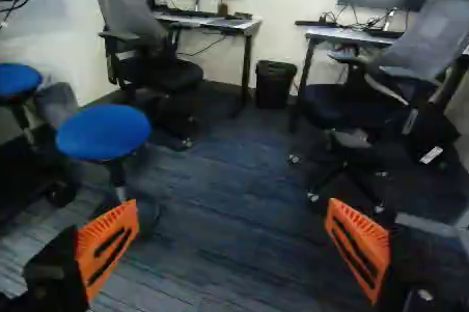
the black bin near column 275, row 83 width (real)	0.33 m.
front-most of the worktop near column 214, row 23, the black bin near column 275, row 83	The worktop.
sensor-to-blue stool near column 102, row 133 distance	0.90 m.
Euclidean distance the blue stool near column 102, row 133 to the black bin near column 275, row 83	1.79 m.
